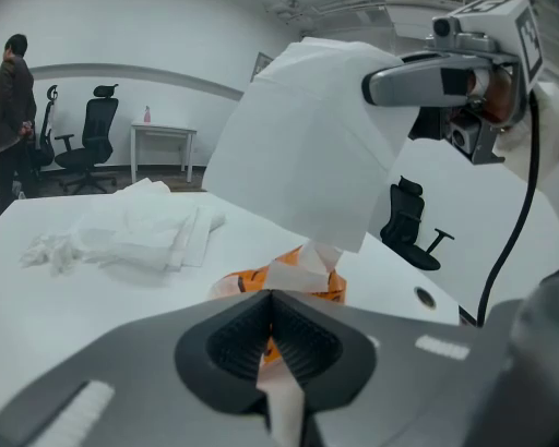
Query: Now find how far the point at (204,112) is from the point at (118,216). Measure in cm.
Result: My estimate is 235 cm.
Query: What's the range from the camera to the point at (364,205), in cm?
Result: It's roughly 14 cm from the lens.
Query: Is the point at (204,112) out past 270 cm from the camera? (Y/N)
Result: N
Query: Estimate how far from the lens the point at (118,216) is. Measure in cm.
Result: That's 16 cm.
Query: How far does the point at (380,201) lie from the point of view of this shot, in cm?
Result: Close to 178 cm.
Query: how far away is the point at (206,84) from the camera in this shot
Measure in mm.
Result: Somewhere near 1581 mm.
